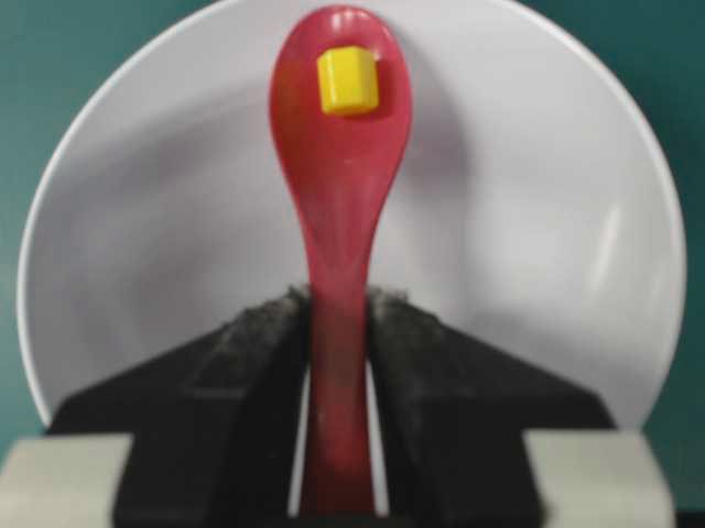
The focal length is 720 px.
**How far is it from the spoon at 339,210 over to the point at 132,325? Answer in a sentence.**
The segment joining the spoon at 339,210 and the point at 132,325 has a length of 8.1 cm.

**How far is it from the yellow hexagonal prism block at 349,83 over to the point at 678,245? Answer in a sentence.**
The segment joining the yellow hexagonal prism block at 349,83 and the point at 678,245 has a length of 8.5 cm.

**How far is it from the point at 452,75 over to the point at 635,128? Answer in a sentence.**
The segment joining the point at 452,75 and the point at 635,128 has a length of 5.5 cm.

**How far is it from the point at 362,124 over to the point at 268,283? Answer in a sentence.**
The segment joining the point at 362,124 and the point at 268,283 has a length of 6.9 cm.

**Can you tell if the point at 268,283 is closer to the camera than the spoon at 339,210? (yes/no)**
No

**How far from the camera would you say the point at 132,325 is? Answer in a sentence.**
The point at 132,325 has a depth from the camera of 21.5 cm.

